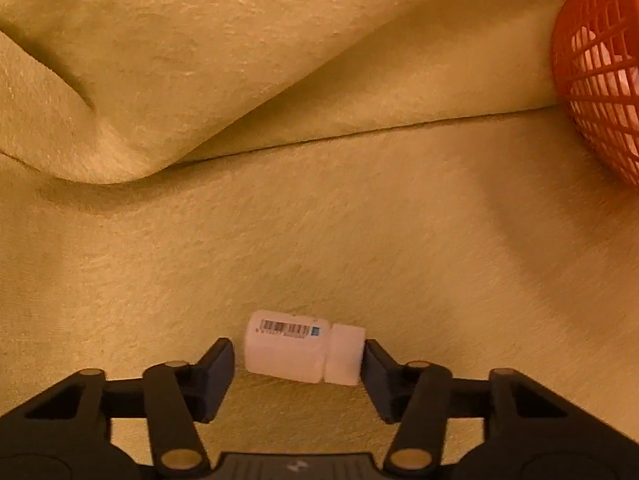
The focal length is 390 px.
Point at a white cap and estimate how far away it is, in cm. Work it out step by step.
Pixel: (346, 348)
Edges: (340, 384), (349, 325)
Apparent size = sqrt((349 - 340)^2 + (384 - 325)^2) = 60 px
Real size ≈ 2.2 cm
Depth = focal length * real size / apparent size = 390 * 2.2 / 60 = 14.3 cm
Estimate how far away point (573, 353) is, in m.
0.16
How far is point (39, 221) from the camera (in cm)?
19.4
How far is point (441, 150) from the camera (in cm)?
20.4
